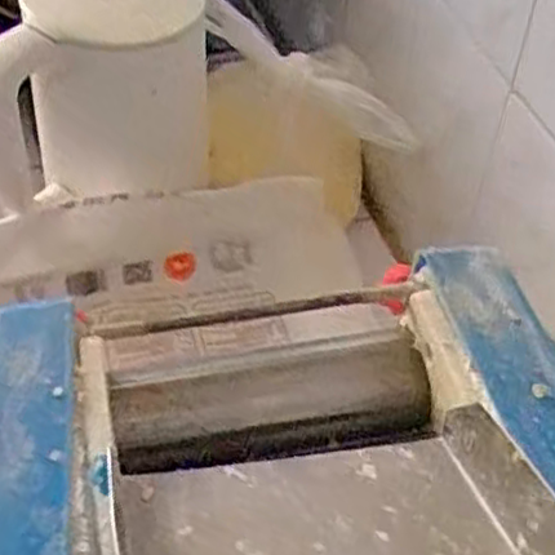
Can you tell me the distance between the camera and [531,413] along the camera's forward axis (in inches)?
15.03

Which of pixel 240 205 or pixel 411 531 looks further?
pixel 240 205

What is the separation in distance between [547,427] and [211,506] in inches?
5.97

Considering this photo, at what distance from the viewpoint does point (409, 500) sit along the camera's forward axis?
0.378m

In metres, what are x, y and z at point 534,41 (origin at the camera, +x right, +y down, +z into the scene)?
(0.160, -0.146, 0.545)

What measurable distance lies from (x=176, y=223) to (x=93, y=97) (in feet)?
0.408

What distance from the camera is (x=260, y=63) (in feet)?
2.478

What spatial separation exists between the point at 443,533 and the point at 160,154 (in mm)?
406

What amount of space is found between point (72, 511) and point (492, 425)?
0.177m

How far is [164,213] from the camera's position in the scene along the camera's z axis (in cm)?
70.5

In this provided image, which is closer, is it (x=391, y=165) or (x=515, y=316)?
(x=515, y=316)

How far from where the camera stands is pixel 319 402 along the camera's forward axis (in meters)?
0.435

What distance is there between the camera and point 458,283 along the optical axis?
0.435m

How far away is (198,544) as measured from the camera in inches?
13.80

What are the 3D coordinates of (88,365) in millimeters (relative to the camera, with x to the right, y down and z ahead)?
(-86, 40, 400)

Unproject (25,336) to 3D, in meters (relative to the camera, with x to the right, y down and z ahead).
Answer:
(-0.115, 0.027, 0.401)

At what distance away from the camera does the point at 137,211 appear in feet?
2.265

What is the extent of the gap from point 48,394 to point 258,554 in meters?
0.115

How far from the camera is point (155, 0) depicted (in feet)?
2.176

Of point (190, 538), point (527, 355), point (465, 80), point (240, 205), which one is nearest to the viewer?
point (190, 538)

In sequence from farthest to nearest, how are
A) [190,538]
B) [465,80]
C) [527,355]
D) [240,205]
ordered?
[240,205] → [465,80] → [527,355] → [190,538]

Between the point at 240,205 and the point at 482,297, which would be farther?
the point at 240,205

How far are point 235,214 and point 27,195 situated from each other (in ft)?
0.551
